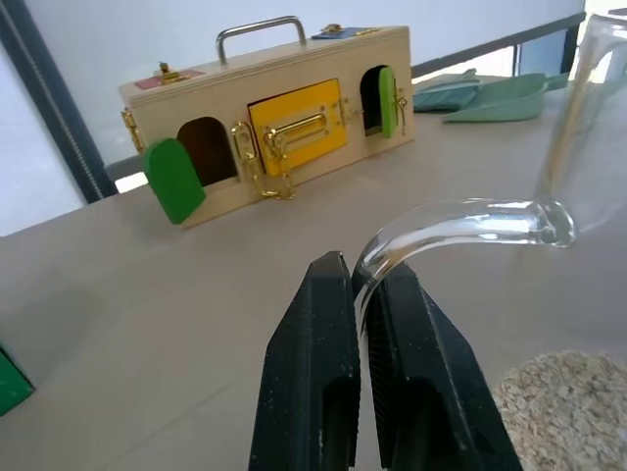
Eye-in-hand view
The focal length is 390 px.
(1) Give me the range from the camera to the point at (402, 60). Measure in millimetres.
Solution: 428 millimetres
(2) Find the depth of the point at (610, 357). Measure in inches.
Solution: 7.0 inches
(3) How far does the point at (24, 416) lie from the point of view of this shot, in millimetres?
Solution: 216 millimetres
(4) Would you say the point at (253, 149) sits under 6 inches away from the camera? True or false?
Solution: false
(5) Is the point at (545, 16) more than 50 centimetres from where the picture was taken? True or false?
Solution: true
